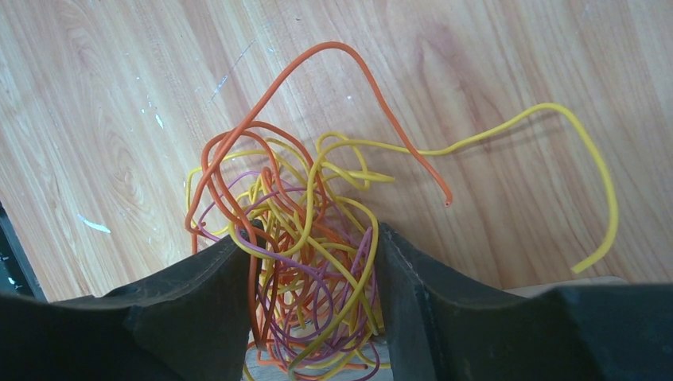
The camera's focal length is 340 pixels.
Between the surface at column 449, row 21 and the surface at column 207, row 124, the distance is 0.125 meters.
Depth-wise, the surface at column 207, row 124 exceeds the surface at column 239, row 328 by 0.069 meters.
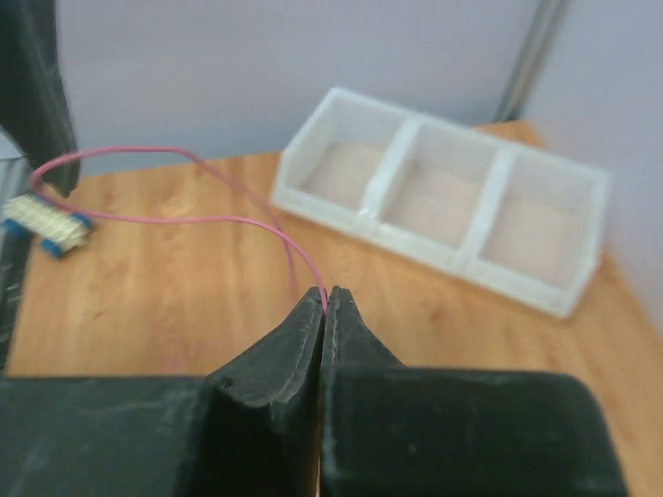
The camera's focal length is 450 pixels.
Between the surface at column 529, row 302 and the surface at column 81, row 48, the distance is 0.586 meters.
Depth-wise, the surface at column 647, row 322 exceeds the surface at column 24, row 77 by 0.349 meters.
